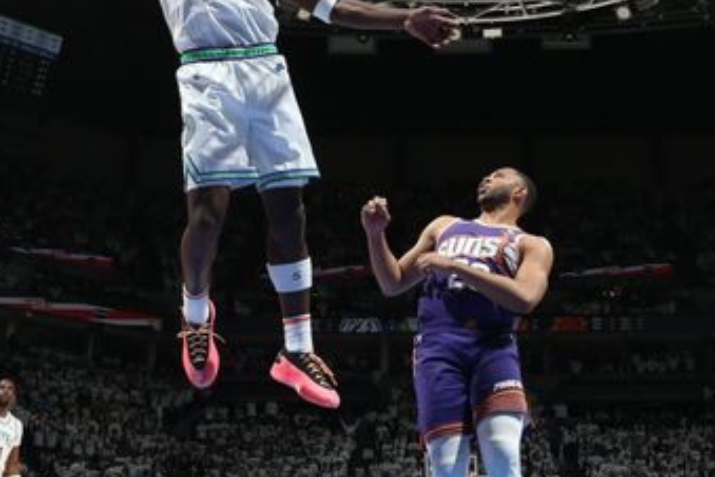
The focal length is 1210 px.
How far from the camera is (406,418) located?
2992cm

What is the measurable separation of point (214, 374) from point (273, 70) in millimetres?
1418

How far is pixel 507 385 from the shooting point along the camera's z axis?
18.8 feet

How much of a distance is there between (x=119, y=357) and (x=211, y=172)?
29.1 meters

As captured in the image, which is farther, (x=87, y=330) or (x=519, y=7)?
(x=87, y=330)

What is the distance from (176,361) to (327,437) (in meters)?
6.60

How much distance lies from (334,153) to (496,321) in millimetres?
29877

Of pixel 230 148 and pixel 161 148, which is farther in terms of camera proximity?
pixel 161 148

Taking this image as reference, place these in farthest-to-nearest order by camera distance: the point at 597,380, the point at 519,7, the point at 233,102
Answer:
the point at 597,380
the point at 519,7
the point at 233,102

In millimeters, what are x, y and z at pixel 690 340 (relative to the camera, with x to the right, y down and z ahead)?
(8705, 2668, 31551)

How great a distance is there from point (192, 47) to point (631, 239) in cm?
2908

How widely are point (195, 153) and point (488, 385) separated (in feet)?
6.14

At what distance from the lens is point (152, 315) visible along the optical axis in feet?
104

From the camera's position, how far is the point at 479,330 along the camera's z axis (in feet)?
18.9

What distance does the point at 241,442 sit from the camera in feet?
95.8

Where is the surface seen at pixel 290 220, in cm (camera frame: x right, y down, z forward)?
(-28, -8, 515)

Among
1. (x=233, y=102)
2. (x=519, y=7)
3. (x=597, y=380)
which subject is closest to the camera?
(x=233, y=102)

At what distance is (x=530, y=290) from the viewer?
17.9ft

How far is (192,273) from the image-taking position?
16.7 ft

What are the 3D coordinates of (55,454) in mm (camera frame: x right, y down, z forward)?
(-6294, 4484, 26578)

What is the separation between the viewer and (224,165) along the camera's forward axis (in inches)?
189

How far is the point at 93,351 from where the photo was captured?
32.9m
